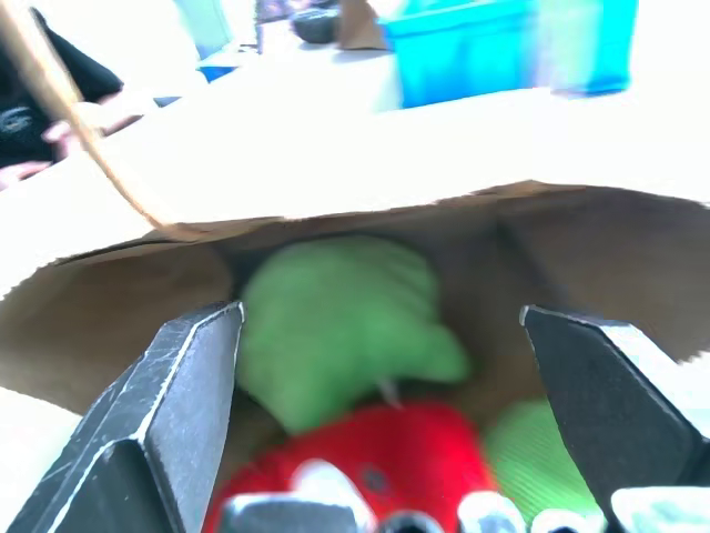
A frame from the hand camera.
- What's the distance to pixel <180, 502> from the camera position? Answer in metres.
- 0.064 metres
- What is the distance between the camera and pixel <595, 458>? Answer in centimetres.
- 7.6 centimetres
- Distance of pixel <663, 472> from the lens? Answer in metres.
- 0.062 metres
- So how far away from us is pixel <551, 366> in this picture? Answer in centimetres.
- 9.2 centimetres
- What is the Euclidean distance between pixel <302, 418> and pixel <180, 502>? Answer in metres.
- 0.083 metres
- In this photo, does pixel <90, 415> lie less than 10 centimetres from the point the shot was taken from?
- yep
